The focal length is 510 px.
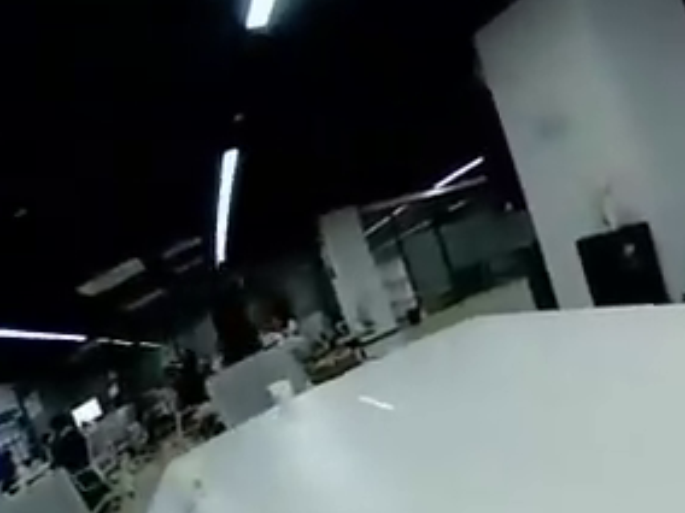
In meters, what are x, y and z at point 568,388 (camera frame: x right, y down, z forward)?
(0.318, 0.184, 0.651)

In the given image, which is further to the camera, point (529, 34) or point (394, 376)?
point (529, 34)

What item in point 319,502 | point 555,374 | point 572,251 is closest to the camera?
point 319,502

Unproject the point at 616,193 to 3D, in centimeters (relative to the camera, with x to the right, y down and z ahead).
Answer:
(140.4, -40.0, 244.3)

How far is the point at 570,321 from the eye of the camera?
3.527 feet

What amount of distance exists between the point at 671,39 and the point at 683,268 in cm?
160.4

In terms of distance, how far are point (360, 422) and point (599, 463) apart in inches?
22.70

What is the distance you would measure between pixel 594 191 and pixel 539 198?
49.0cm

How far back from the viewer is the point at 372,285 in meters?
6.16

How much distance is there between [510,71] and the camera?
3125 millimetres

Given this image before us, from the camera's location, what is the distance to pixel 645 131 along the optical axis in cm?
232.9

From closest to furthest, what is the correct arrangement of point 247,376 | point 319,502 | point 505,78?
point 319,502
point 247,376
point 505,78

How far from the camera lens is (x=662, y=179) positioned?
2.27m

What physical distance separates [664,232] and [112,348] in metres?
5.68

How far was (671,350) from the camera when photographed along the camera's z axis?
25.00 inches

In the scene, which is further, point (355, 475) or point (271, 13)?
point (271, 13)

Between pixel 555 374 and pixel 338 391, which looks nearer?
pixel 555 374

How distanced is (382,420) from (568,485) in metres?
0.51

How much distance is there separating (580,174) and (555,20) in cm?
98.5

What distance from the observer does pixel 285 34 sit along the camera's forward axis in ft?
10.41

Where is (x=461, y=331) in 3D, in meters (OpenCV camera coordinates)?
(0.370, 0.232, 1.534)

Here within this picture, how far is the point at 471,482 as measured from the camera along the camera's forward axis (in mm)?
489

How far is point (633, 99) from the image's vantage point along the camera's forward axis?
7.754ft
